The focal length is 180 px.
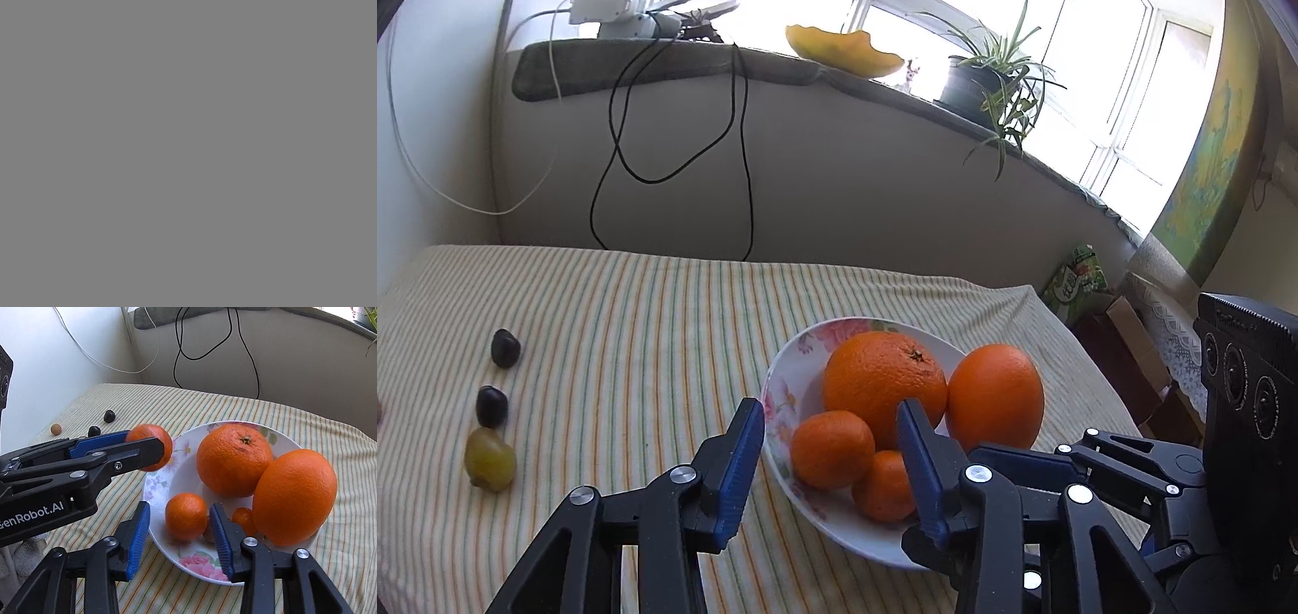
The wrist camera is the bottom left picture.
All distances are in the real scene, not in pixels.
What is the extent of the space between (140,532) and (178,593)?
0.292 ft

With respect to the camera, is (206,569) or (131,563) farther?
(206,569)

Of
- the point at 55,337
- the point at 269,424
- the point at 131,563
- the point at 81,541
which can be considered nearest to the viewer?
the point at 131,563

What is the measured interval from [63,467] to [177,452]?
0.462ft

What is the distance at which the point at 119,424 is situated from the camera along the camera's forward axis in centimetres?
30.1

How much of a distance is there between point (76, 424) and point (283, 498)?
39.5 cm

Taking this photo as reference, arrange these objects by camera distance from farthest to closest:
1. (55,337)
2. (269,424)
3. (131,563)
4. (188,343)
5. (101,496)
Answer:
1. (188,343)
2. (55,337)
3. (269,424)
4. (101,496)
5. (131,563)

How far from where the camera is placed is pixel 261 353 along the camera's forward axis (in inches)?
14.85

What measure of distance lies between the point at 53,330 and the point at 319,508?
0.588 m

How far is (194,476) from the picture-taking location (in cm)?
19.6

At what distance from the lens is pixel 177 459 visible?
0.199 meters

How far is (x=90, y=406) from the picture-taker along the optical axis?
37.5cm

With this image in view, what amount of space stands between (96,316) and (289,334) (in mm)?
532

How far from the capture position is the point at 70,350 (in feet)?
1.137

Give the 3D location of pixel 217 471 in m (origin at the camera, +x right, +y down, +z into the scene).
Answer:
(0.025, 0.009, 0.151)

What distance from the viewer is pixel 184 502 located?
125 mm

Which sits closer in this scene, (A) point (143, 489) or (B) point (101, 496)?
(A) point (143, 489)

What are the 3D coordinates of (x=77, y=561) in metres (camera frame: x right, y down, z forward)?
(-0.047, 0.044, 0.059)

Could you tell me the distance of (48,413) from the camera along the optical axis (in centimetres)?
36.1

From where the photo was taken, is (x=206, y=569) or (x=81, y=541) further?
(x=81, y=541)

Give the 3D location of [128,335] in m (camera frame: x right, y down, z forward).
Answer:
(-0.201, -0.437, 0.497)

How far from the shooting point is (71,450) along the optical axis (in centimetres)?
12.0
